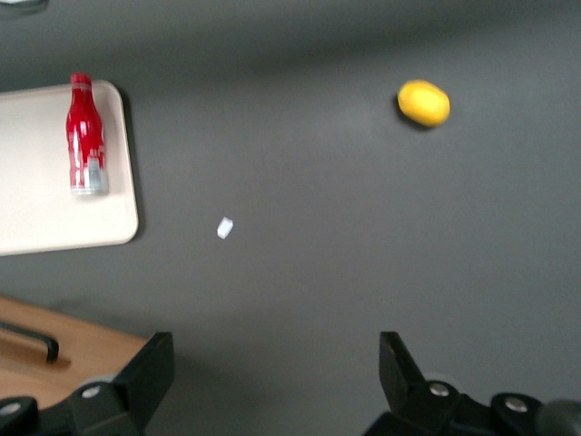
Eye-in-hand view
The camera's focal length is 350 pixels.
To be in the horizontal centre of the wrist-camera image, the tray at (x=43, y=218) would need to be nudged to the right.
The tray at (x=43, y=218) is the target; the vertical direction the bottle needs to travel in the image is down.
